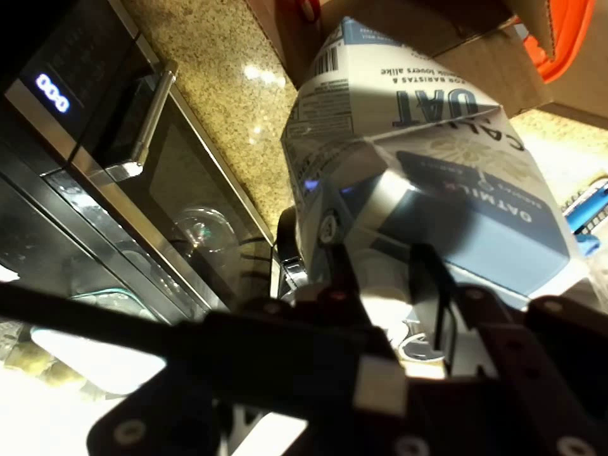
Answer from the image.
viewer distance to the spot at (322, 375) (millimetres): 87
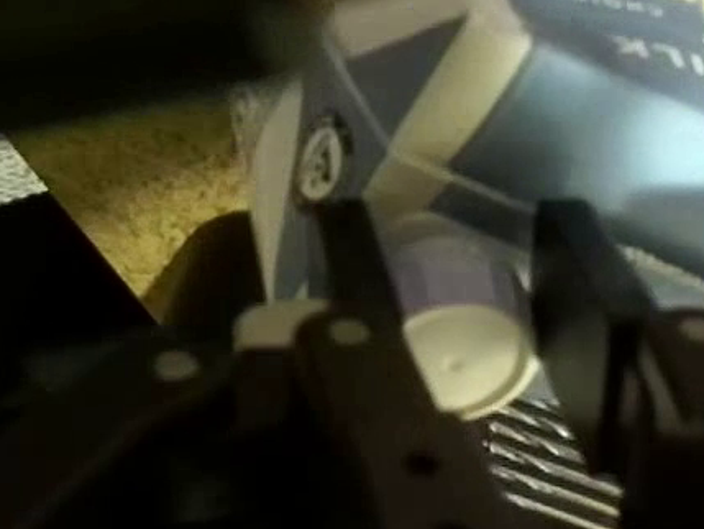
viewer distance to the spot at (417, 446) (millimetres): 103
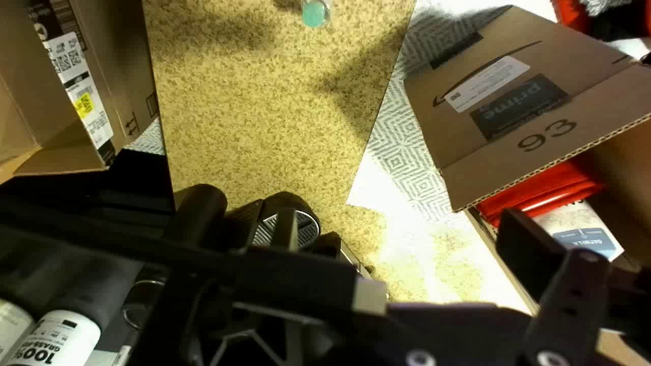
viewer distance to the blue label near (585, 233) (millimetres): 464
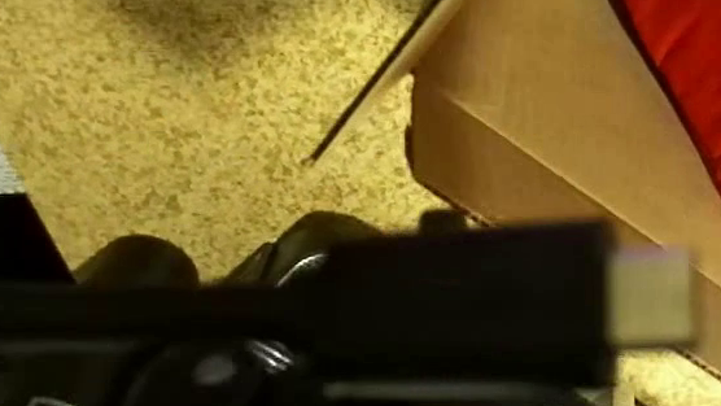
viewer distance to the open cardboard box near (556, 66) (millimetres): 418
